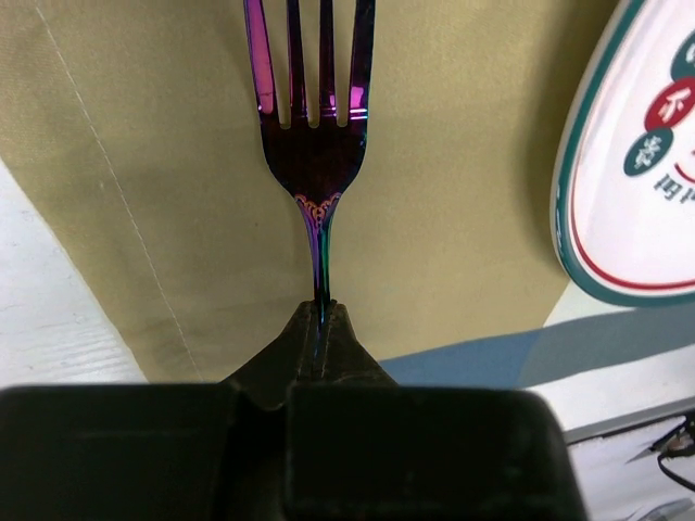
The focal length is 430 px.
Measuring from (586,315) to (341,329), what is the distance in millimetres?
162

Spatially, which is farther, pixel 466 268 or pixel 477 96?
pixel 466 268

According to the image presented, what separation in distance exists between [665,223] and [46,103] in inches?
8.60

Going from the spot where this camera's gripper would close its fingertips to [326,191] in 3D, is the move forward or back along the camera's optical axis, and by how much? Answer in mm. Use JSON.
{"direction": "back", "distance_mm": 33}

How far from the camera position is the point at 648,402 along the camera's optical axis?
348 mm

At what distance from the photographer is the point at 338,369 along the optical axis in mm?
86

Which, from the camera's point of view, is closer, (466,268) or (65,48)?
(65,48)

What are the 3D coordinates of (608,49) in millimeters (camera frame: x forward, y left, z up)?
(102, -65, 52)

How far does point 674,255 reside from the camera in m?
0.186

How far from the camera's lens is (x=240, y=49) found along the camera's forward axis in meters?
0.097

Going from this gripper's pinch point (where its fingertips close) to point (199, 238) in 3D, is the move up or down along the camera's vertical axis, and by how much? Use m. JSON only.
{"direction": "up", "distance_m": 0.025}

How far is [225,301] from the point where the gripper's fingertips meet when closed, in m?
0.035

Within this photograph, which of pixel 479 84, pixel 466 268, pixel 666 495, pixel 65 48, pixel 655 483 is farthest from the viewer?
pixel 666 495

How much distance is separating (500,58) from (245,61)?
0.067 metres

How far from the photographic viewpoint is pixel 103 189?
0.112 metres

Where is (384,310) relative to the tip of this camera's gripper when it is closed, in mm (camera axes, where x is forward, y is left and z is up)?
(26, -24, -2)

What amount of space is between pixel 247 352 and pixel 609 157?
0.495ft

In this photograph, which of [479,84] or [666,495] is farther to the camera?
[666,495]

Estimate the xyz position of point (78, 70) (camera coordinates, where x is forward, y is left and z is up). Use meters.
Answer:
(0.092, 0.057, 0.043)

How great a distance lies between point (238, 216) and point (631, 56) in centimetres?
11.7

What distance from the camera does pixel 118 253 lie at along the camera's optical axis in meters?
0.127

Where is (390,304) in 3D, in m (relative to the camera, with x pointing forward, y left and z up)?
(0.172, -0.021, -0.016)

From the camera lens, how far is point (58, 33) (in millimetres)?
87

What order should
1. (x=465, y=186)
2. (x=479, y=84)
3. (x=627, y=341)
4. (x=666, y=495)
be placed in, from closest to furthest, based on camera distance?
(x=479, y=84) < (x=465, y=186) < (x=627, y=341) < (x=666, y=495)

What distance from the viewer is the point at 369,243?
147mm

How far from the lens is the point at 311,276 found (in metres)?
0.152

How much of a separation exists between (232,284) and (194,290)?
1.3 cm
